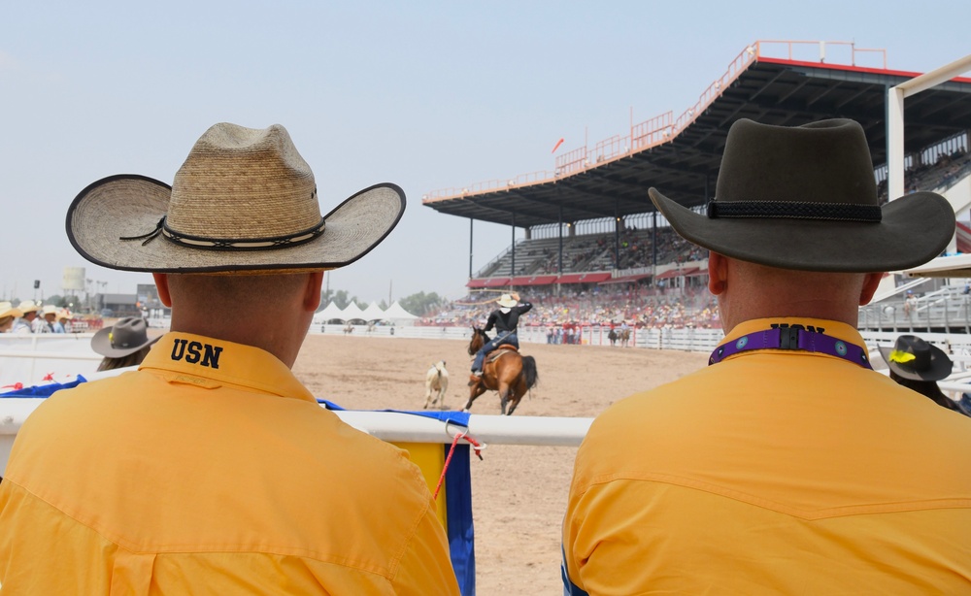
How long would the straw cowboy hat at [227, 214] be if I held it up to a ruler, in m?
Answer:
Maybe 0.361 m.
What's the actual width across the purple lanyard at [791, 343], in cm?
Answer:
My estimate is 2.2 cm.
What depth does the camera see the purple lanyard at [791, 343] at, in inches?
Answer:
It's roughly 36.9 in from the lens.
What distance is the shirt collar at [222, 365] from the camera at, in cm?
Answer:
About 89.6 cm from the camera.
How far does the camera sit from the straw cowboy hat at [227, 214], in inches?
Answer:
Approximately 37.2 in.
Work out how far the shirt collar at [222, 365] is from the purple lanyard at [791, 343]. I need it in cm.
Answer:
Close to 58.4 cm.
